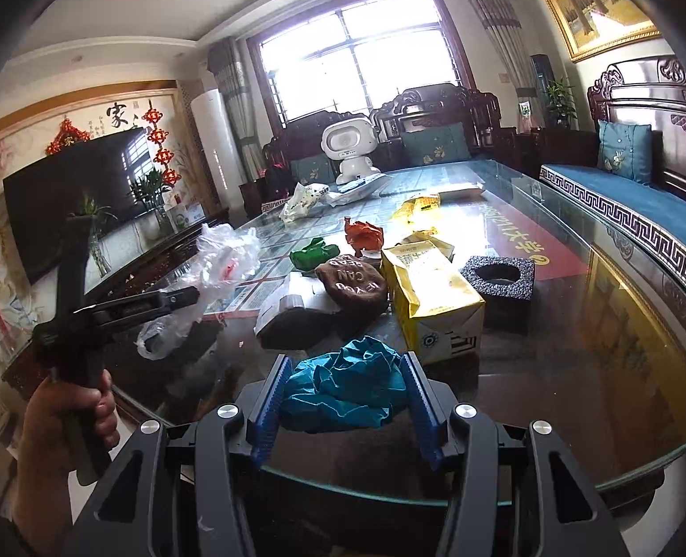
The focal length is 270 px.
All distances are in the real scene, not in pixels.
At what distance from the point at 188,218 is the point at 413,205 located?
2217mm

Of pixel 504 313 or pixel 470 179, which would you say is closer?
pixel 504 313

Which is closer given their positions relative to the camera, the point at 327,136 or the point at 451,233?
the point at 451,233

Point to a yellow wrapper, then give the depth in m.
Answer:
(415, 207), 0.305 m

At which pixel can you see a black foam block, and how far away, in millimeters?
(499, 275), 216 millimeters

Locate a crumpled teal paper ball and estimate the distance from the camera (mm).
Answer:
(346,387), 98 mm

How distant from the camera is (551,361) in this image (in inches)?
5.07

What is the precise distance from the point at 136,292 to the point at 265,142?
6.437 ft

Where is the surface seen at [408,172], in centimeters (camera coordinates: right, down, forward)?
(27.8, -44.9, 107.1)

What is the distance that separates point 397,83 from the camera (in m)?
1.960

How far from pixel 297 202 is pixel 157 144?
7.548 feet

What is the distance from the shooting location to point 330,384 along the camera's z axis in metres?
0.098

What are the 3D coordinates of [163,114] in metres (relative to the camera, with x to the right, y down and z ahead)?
(-1.775, -1.658, 1.905)

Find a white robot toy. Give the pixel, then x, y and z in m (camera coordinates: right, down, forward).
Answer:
(350, 149), at (0.033, -0.574, 1.121)

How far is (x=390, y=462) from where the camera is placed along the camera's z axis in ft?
0.366

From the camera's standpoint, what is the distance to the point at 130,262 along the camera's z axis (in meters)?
1.255

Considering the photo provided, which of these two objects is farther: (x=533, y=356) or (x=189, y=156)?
(x=189, y=156)

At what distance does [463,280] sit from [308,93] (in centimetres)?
277.5

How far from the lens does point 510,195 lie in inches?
18.31

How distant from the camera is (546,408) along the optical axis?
0.104 metres

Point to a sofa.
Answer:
[619, 207]

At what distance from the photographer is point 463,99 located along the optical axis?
167.8 cm

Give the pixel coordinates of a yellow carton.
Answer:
(430, 296)
